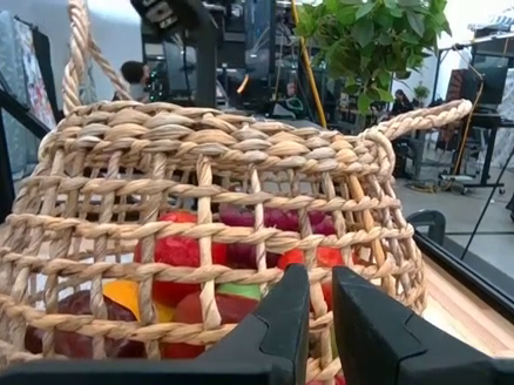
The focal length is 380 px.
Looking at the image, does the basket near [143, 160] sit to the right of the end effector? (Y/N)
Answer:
N
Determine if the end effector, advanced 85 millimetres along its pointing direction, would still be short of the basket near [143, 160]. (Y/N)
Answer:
N
